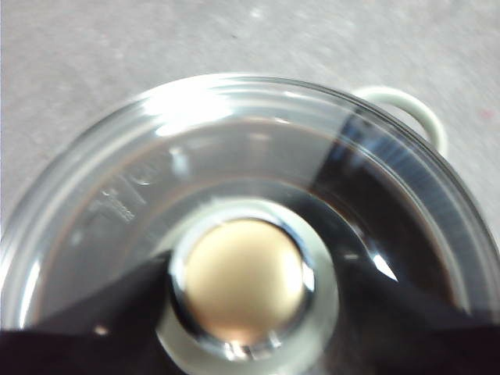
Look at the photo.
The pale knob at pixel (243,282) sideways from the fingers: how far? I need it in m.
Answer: 0.004 metres to the left
